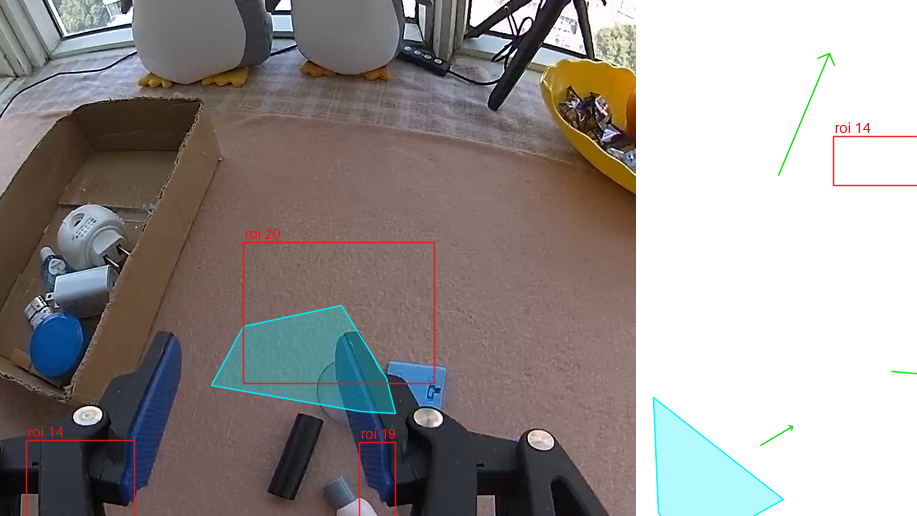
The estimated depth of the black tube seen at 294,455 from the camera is 20.3 centimeters.
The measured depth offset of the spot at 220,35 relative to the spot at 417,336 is 12.4 centimeters.
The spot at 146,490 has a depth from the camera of 20.0 centimeters.
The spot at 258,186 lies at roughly 32.8 centimeters from the camera.
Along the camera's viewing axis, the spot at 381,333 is 25.4 centimeters out.
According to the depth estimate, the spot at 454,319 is 25.4 centimeters from the camera.
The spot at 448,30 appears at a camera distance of 38.9 centimeters.
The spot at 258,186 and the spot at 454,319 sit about 19.1 centimeters from each other.
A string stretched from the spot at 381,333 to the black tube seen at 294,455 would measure 9.6 centimeters.
